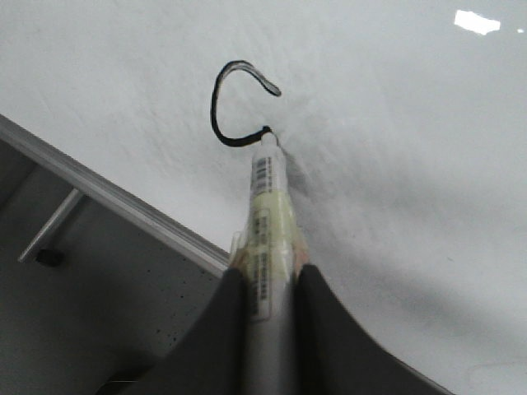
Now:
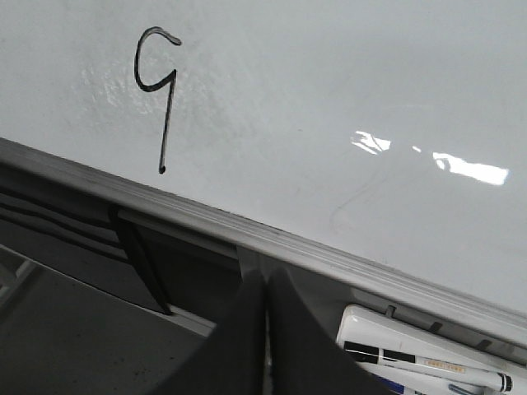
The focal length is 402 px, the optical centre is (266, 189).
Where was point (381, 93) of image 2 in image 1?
out of view
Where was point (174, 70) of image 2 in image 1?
[267, 127]
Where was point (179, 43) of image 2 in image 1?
[278, 93]
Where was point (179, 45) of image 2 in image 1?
[278, 96]
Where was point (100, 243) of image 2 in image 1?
hidden
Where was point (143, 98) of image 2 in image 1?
[221, 151]
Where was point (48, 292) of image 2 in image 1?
hidden
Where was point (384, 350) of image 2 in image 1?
out of view
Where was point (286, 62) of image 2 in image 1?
[451, 165]
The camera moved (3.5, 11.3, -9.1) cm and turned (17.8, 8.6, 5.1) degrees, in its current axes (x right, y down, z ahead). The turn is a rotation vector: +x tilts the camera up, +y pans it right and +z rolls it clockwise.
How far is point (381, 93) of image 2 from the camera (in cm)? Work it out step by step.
In image 1: out of view, so can't triangulate
Depth by eye ≈ 23.4 cm
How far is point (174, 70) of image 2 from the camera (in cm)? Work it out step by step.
In image 1: (267, 127)
Lens distortion: small
With the camera's turn undone = (267, 127) rotated by (-17.8, -8.6, -5.1) degrees = (206, 256)
Shift in y = 256 − 70 = 186 px
Pixels from centre = 256 − 189 = 67 px
Depth = (focal length × move down − pixels from centre × move ahead) ÷ shift = (402 × 11.3 − 67 × (-9.1)) ÷ 186 = (4542.6 − (-609.7)) ÷ 186 = 5152.3 ÷ 186 = 27.7 cm
